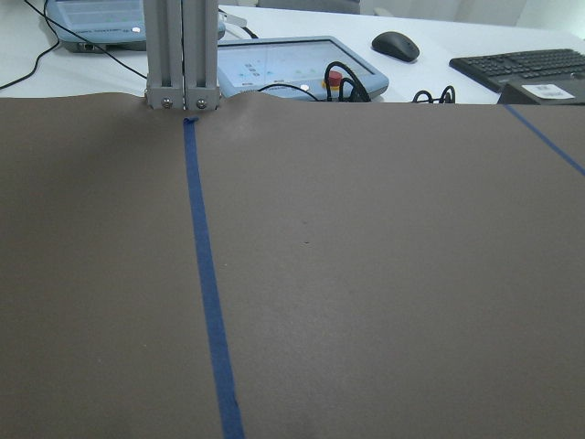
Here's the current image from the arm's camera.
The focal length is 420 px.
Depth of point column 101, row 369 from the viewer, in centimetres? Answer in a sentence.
The distance from the camera to point column 101, row 369 is 22.2 centimetres.
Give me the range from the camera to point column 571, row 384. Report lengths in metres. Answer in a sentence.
From the lens, point column 571, row 384 is about 0.254 metres away.
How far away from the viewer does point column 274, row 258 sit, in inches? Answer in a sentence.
The camera is separated from point column 274, row 258 by 11.7 inches.
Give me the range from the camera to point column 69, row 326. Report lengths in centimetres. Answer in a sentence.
Measured from the camera, point column 69, row 326 is 23.7 centimetres away.
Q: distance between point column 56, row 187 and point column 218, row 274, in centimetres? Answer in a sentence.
Point column 56, row 187 and point column 218, row 274 are 14.9 centimetres apart.
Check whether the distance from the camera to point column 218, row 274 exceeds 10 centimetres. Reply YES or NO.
YES.
